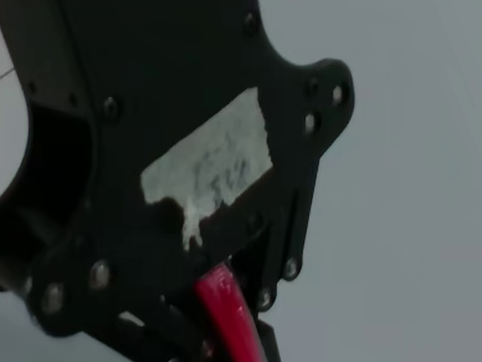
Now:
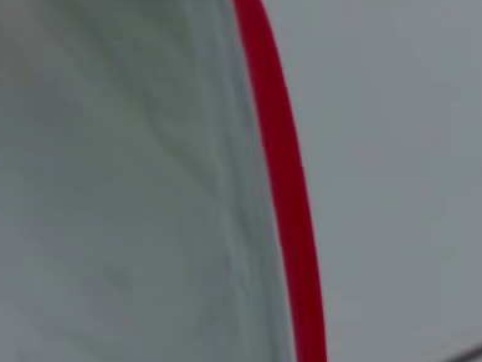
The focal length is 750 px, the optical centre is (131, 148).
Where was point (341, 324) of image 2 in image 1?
out of view
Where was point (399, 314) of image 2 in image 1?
out of view
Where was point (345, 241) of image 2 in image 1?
out of view
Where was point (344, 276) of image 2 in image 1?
out of view
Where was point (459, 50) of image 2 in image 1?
out of view
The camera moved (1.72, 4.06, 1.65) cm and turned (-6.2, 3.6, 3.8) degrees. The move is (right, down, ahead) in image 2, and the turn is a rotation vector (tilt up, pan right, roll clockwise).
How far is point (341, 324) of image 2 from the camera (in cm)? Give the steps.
Same point in image 1: out of view, so can't triangulate
Estimated depth: about 30.9 cm
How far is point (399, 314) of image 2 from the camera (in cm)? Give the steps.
Same point in image 1: out of view, so can't triangulate
Estimated depth: about 30.1 cm
